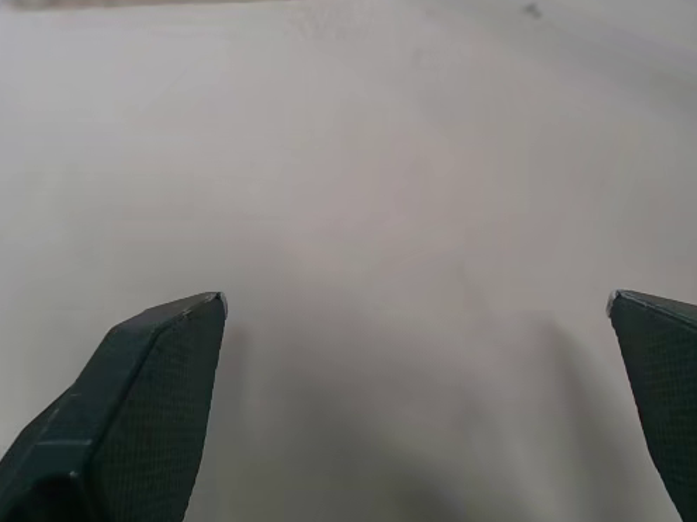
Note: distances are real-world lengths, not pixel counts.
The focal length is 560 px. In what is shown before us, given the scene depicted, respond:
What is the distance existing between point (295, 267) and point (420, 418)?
0.046 m

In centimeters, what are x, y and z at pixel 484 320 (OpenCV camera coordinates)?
(3.0, 1.3, 12.2)

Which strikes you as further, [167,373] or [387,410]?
[387,410]

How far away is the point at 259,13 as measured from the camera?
7.98 inches

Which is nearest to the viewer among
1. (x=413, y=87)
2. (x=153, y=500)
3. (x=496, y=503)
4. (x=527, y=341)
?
(x=153, y=500)

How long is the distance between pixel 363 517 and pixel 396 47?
150mm

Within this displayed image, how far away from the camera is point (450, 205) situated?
144 millimetres

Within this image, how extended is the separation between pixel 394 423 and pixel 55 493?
0.066 meters

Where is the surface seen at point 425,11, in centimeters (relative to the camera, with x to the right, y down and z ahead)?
(2.7, -8.9, 20.0)

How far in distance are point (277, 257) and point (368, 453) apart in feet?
0.172

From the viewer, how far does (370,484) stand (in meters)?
0.100

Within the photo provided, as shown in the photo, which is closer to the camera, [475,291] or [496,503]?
[496,503]

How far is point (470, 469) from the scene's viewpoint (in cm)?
10.2

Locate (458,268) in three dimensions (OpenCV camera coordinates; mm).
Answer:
(26, 2, 131)

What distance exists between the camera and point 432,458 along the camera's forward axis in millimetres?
104

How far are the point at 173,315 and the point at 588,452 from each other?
0.079 metres

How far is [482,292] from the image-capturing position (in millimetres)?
127

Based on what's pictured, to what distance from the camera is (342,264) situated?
13.3cm

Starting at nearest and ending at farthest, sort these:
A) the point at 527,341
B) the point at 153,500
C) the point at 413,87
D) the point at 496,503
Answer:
1. the point at 153,500
2. the point at 496,503
3. the point at 527,341
4. the point at 413,87

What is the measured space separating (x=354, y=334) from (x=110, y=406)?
0.212 ft

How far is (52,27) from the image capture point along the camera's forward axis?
202 millimetres

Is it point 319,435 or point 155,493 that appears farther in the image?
point 319,435

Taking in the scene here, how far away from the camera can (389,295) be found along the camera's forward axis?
0.127 metres
